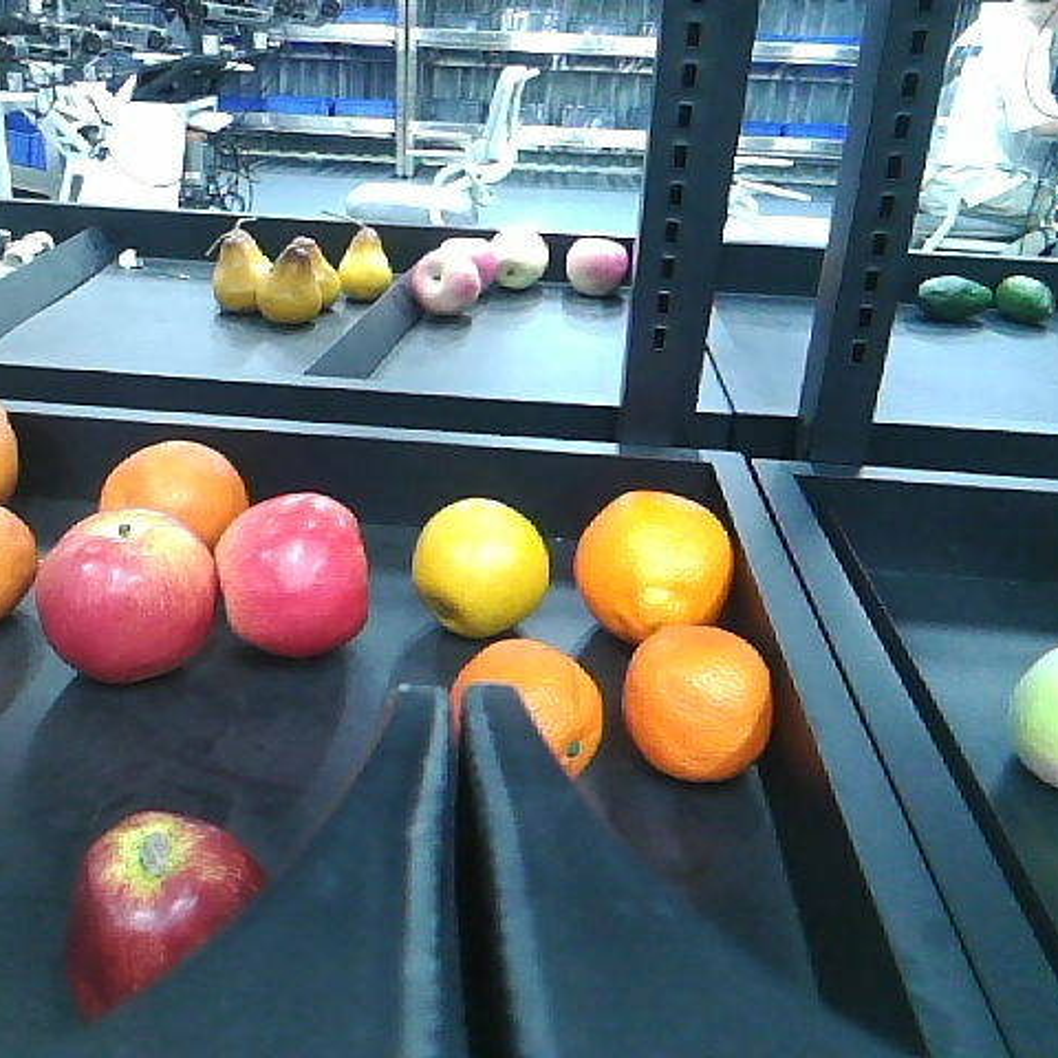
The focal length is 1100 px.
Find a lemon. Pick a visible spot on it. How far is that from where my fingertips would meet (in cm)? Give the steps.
Where the fingertips would meet: at (463, 770), depth ≈ 12.0 cm
Lemon: at (481, 567), depth ≈ 63.3 cm
Forward = object depth - fingertip depth = 63.3 - 12.0 = 51.3 cm
Right of the fingertips ≈ 1.1 cm
Down from the fingertips ≈ 1.1 cm
Distance = √(forward² + right² + down²) = √(51.3² + 1.1² + 1.1²) = 51.3 cm
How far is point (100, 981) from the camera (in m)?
0.364
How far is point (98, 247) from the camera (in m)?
1.507
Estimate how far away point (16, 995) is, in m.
0.419
